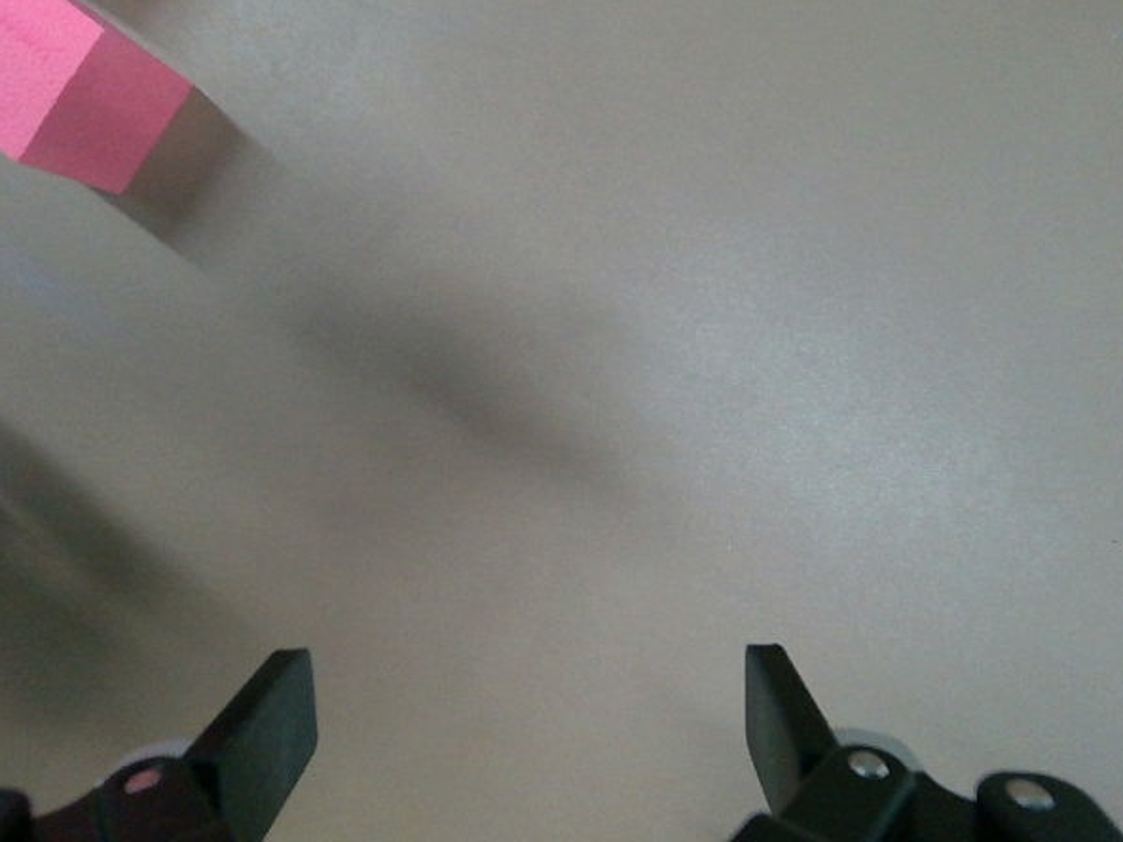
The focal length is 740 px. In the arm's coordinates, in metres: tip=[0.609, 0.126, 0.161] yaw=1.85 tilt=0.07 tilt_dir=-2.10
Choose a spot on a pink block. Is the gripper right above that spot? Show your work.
Pink block: pixel (67, 93)
Spot straight below the gripper: (569, 499)
Offset right in the image ≈ -0.181 m
Offset up in the image ≈ 0.164 m
Image right, in the arm's axes = (cos(yaw), sin(yaw)) = (cos(1.85), sin(1.85)) = (-0.276, 0.961)
Image up, in the arm's axes = (-sin(yaw), cos(yaw)) = (-0.961, -0.276)
Move = offset right × image right + offset up × image up = -0.181 × (-0.276, 0.961) + 0.164 × (-0.961, -0.276) = (-0.108, -0.219) m
Goal = tip + move = (0.609, 0.126) + (-0.108, -0.219) = (0.501, -0.093) m
Distance to move = √((-0.108)² + (-0.219)²) = 0.244 m
Lined up (within 0.02 m)? 0.244 ≥ 0.02, so no
